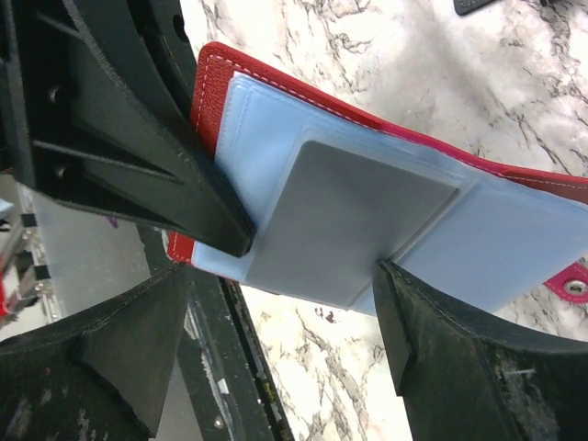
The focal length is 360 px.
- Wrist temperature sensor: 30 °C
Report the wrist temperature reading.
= The wrist temperature sensor reads 30 °C.
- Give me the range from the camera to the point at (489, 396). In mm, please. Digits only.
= 63
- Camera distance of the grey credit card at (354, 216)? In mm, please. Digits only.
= 128
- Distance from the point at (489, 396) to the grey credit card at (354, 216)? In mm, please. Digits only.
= 74
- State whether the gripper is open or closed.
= Open, at least partly
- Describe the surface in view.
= It is a white marble-patterned surface with grey and brown veins.
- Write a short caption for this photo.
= Gripper over a red-and-blue wallet with a grey card
